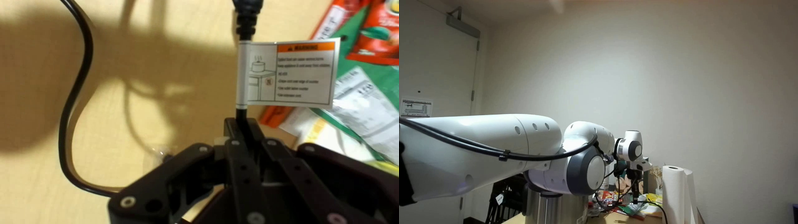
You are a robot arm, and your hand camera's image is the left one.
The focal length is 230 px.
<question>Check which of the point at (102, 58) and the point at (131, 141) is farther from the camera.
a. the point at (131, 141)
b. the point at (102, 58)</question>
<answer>a</answer>
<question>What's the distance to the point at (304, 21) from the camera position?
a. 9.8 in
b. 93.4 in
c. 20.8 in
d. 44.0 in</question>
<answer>a</answer>
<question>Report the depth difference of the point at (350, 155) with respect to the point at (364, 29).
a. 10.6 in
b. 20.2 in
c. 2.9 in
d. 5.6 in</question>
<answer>c</answer>
